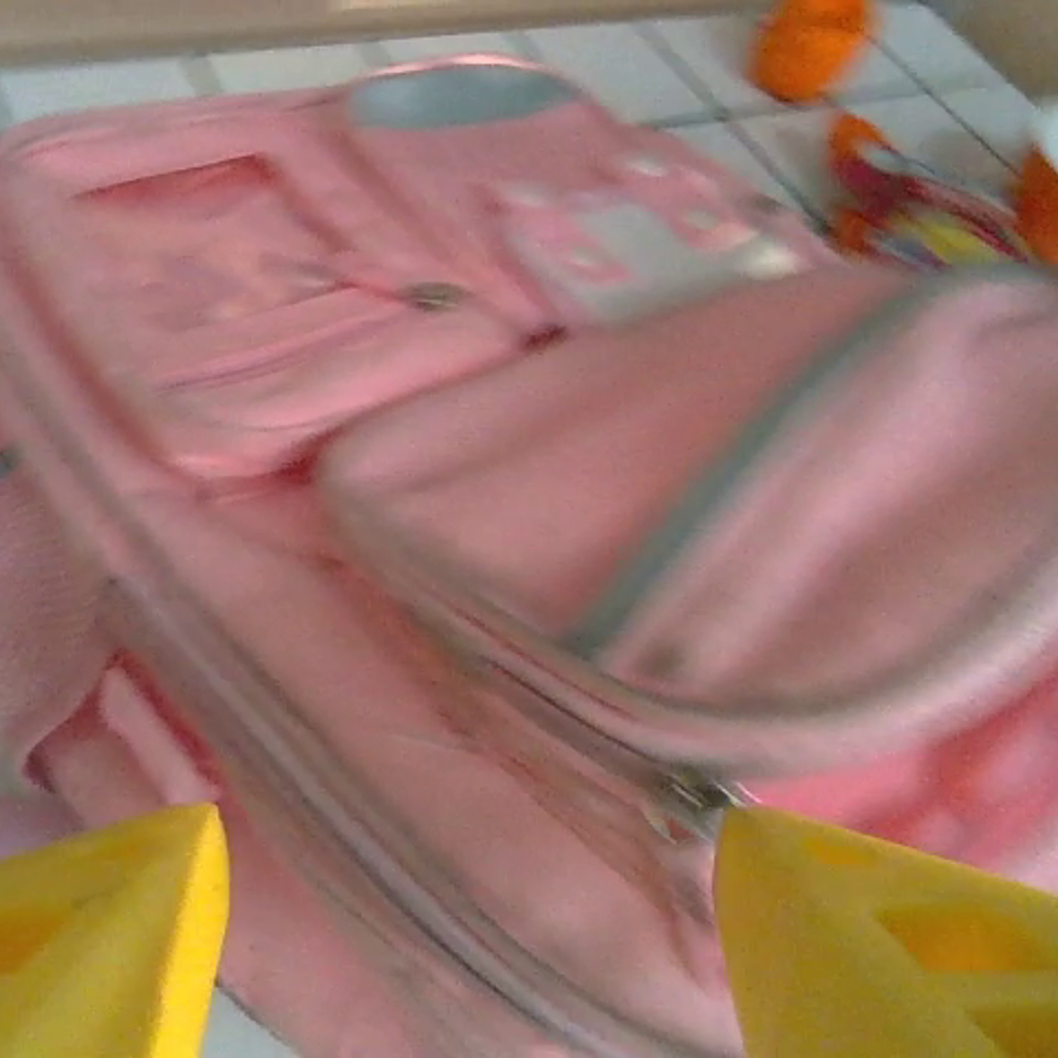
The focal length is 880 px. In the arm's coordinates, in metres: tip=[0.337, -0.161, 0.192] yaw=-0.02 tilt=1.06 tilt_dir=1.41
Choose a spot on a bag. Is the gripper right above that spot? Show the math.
Bag: at (413, 444)
Where the gripper would land: (336, 970)
Offset right in the image ≈ 0.002 m
Offset up in the image ≈ 0.100 m
Image right, in the arm's axes = (cos(yaw), sin(yaw)) = (cos(-0.02), sin(-0.02)) = (1.000, -0.020)
Image up, in the arm's axes = (-sin(yaw), cos(yaw)) = (0.020, 1.000)
Move = offset right * image right + offset up * image up = 0.002 * (1.000, -0.020) + 0.100 * (0.020, 1.000) = (0.004, 0.100) m
Goal = tip + move = (0.337, -0.161) + (0.004, 0.100) = (0.341, -0.061) m
Distance to move = sqrt(0.004^2 + 0.100^2) = 0.100 m
Lined up (within 0.02 m)? 0.100 >= 0.02, so no
